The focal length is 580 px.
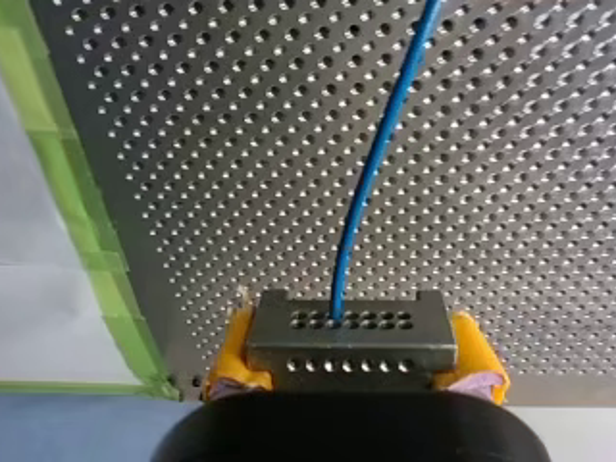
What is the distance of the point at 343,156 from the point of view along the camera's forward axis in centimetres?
44.7

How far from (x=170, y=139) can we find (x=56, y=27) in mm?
104

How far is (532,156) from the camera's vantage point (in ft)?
1.40

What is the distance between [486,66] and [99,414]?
64.2cm

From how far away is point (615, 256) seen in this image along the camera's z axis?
48.2cm

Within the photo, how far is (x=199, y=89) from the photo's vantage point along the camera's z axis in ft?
1.39

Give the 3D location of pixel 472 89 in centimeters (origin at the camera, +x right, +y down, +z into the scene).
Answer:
(11.4, -9.8, 39.9)

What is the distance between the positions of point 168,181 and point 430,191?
0.21 meters

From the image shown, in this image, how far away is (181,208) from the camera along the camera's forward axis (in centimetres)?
50.1

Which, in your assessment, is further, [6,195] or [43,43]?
[6,195]

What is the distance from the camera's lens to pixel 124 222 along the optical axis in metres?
0.52

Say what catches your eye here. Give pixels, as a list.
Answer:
- connector (351,333)

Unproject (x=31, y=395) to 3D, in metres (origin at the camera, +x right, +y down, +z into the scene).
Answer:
(-0.349, 0.209, 0.755)

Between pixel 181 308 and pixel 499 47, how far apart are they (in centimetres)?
38.5

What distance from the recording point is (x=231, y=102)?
429mm

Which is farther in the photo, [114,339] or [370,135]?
[114,339]

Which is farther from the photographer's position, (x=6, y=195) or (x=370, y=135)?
(x=6, y=195)

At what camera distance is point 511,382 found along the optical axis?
0.61 meters
